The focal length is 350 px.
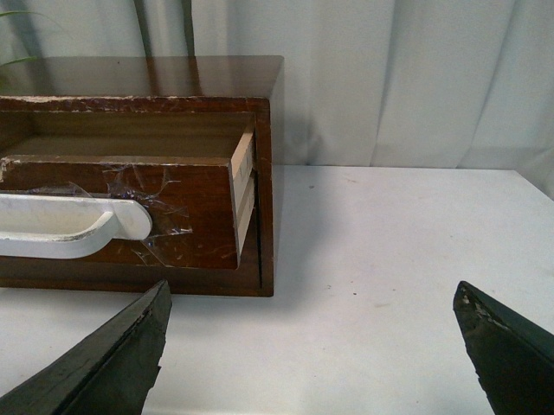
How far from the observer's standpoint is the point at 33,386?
6.2 cm

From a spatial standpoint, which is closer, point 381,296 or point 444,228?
point 381,296

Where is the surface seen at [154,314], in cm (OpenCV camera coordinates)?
(-3.2, 2.6, 8.8)

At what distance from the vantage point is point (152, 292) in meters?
0.092

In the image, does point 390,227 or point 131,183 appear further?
point 390,227

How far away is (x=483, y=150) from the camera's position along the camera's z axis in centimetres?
62.7

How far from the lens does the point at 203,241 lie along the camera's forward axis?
22.4cm

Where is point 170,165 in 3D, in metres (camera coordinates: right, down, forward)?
(-0.061, -0.026, 0.196)

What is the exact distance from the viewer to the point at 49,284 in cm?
38.9

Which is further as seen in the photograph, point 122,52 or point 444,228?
point 122,52

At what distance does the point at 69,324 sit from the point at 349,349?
28.2 centimetres

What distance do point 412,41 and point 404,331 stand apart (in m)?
0.437

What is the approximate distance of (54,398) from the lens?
0.060 metres

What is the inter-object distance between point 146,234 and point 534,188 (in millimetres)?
642

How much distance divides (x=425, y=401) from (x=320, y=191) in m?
0.369

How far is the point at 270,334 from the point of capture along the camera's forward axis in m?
0.337

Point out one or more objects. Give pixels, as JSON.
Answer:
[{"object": "cabinet", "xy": [260, 86]}]

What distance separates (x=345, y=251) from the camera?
1.486 ft
